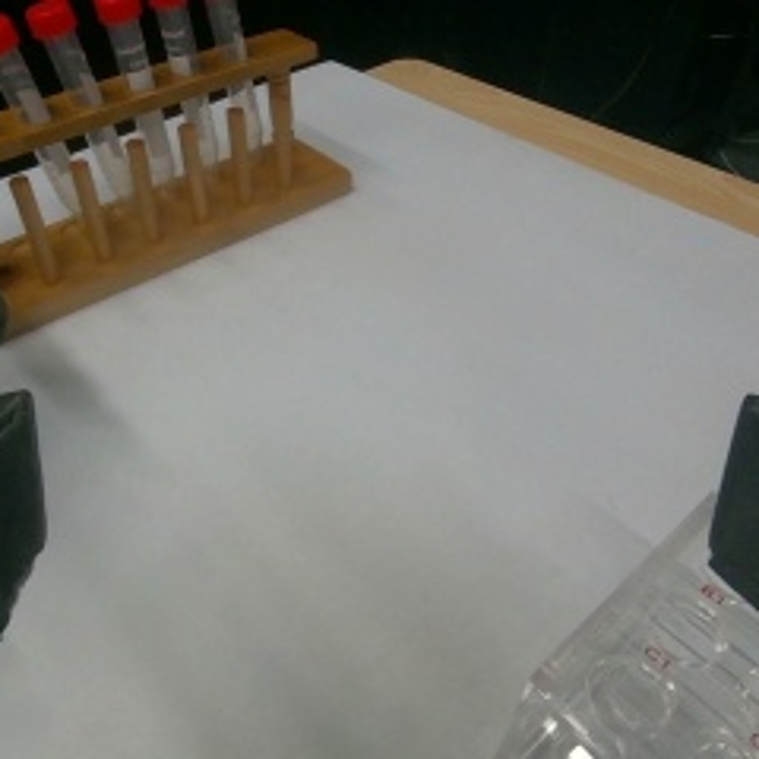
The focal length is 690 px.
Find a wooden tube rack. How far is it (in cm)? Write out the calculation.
Pixel: (86, 257)
Edges: (101, 108), (154, 277)
Apparent span = √((154 − 101)² + (277 − 108)²) = 177 px
Actual span ≈ 9.0 cm
Depth = focal length × actual span ÷ apparent span = 690 × 9.0 ÷ 177 = 35.1 cm
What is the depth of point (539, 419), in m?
0.30
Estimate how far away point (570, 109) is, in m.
1.46
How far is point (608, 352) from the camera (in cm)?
32.8
